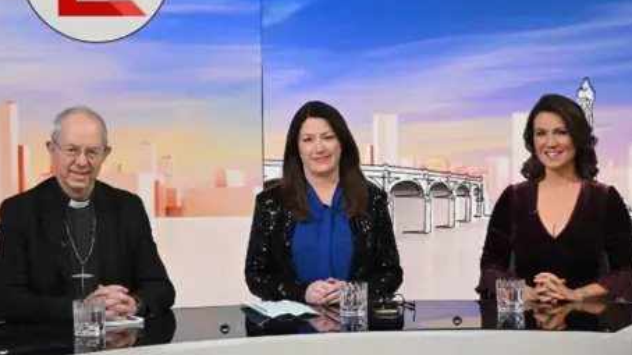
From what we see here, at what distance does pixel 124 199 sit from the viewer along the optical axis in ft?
10.5

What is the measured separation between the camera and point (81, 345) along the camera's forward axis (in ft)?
7.47

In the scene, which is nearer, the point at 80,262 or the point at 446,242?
the point at 80,262

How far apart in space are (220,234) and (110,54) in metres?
0.82

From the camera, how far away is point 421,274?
5.48 m

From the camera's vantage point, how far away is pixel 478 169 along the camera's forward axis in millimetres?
5326

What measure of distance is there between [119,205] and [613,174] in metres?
2.88

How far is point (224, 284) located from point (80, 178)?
1143 millimetres

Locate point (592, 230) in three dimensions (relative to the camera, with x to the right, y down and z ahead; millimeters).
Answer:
(848, 162, 3164)

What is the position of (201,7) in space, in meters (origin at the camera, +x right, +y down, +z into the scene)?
(-0.42, -0.62, 3.76)

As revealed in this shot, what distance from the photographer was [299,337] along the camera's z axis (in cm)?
240

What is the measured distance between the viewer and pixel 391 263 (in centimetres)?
318

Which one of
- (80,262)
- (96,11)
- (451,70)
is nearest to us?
(80,262)

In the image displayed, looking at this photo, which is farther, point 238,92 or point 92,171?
point 238,92

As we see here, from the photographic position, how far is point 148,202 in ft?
12.7

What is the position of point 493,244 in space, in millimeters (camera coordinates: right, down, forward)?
(568, 213, 3296)

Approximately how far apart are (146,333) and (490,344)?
0.82 metres

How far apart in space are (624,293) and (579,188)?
0.35 m

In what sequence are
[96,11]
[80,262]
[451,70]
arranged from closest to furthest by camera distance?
[80,262] → [96,11] → [451,70]

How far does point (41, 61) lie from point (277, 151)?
1901 mm

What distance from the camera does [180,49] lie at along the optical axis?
149 inches

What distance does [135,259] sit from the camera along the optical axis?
3.13 metres

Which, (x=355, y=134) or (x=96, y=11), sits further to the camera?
(x=355, y=134)
